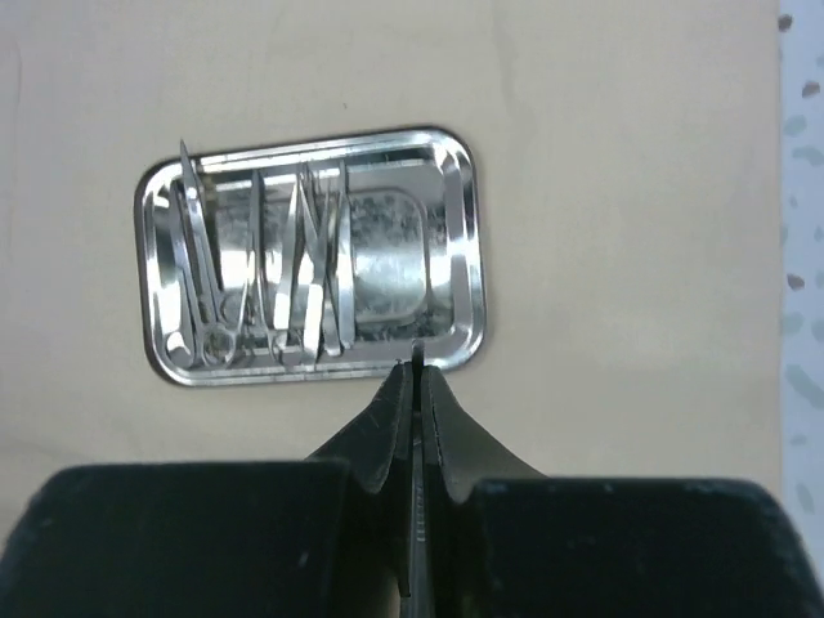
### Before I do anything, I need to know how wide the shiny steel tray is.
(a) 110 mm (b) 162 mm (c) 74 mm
(b) 162 mm

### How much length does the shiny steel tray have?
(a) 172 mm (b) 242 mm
(b) 242 mm

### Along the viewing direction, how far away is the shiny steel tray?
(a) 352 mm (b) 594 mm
(a) 352 mm

